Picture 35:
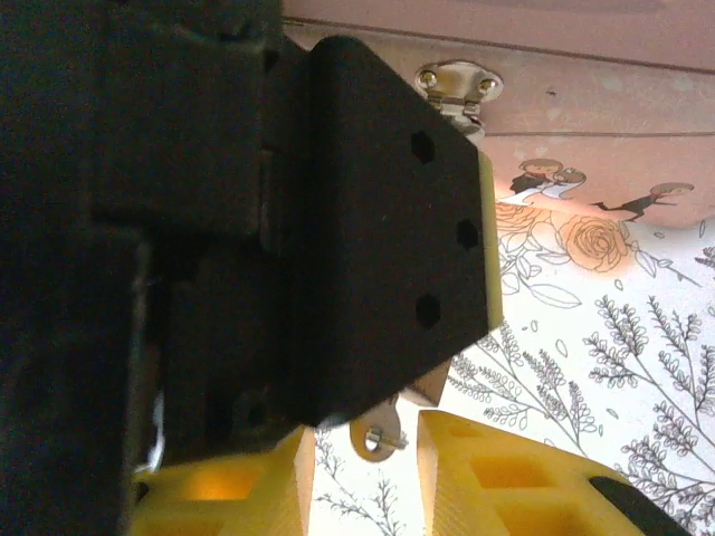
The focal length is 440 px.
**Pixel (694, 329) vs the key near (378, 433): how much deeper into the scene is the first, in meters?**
0.075 metres

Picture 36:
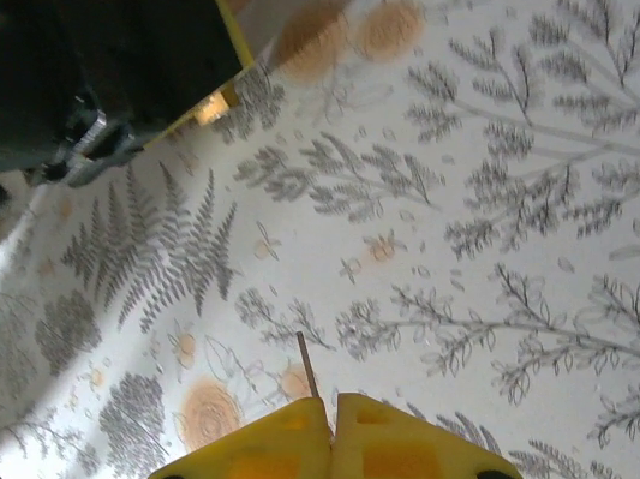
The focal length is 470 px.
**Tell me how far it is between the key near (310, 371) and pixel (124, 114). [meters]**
0.124 metres

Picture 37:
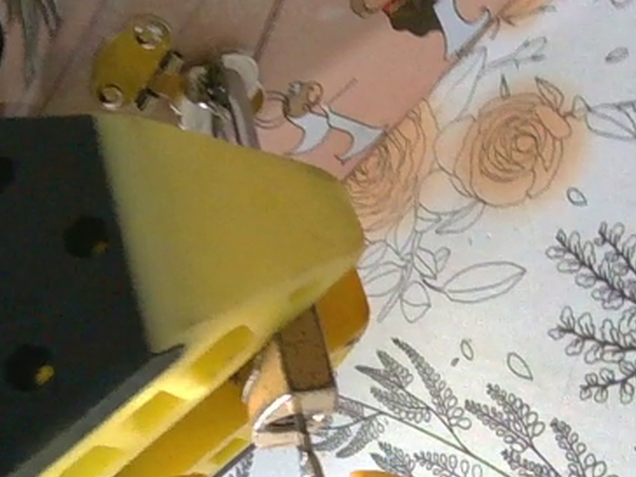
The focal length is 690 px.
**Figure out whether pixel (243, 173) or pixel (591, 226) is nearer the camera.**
pixel (243, 173)

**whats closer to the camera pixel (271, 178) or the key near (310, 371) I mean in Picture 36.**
the key near (310, 371)

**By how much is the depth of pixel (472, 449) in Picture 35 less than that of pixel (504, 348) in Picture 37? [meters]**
0.075 metres

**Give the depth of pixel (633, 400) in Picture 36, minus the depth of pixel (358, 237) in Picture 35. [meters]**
0.077 metres

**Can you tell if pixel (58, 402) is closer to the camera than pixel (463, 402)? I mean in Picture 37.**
yes

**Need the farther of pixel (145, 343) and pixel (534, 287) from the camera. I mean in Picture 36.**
pixel (145, 343)

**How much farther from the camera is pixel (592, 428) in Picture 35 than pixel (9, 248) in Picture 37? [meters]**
0.072 metres

